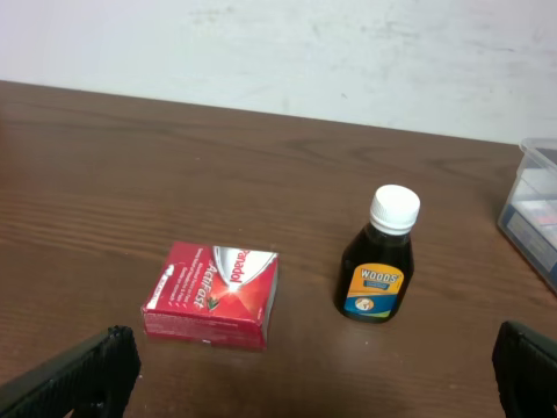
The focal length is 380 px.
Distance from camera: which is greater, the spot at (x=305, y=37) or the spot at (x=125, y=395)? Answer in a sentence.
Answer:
Seen from the camera, of the spot at (x=305, y=37) and the spot at (x=125, y=395) the further one is the spot at (x=305, y=37).
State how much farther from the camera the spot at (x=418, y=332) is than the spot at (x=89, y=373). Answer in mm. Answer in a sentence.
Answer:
From the viewpoint, the spot at (x=418, y=332) is farther than the spot at (x=89, y=373) by approximately 210 mm.
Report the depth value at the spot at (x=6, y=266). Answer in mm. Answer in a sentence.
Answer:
From where the picture was taken, the spot at (x=6, y=266) is about 326 mm away.
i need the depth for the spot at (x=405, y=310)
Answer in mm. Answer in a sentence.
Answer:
Looking through the camera, the spot at (x=405, y=310) is about 307 mm away.
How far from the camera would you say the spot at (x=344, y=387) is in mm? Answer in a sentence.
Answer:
The distance between the camera and the spot at (x=344, y=387) comes out to 252 mm.
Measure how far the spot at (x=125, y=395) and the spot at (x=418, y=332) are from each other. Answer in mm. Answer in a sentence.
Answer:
The Euclidean distance from the spot at (x=125, y=395) to the spot at (x=418, y=332) measures 250 mm.
